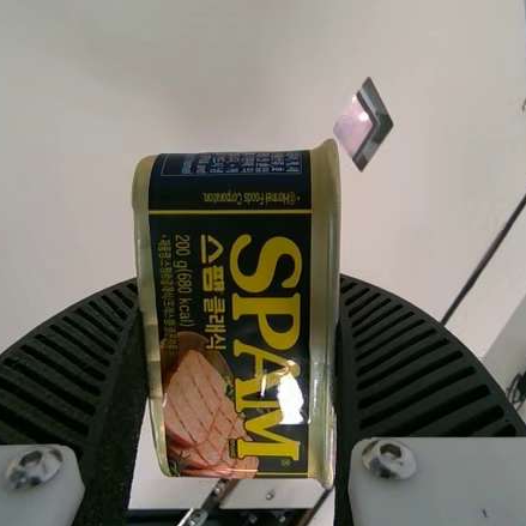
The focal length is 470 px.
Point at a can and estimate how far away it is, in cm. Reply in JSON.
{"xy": [236, 228], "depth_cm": 10.7}
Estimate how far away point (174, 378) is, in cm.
11.6
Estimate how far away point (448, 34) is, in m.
0.403
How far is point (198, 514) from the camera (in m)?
0.466
